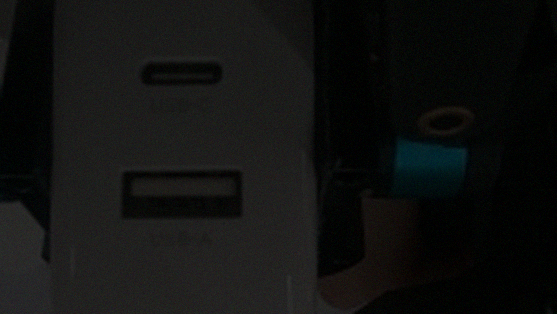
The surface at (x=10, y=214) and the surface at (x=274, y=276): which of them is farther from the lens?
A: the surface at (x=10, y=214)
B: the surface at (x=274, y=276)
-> A
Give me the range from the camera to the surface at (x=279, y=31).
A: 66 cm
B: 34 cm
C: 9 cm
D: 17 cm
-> C
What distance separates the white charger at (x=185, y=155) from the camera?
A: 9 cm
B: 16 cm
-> A
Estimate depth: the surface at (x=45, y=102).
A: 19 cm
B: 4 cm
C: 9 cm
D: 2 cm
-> C
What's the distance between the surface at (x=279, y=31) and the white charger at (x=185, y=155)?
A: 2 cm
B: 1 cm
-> A
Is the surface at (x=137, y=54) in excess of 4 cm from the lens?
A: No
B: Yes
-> B
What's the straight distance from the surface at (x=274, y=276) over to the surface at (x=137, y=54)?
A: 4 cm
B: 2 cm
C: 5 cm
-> A
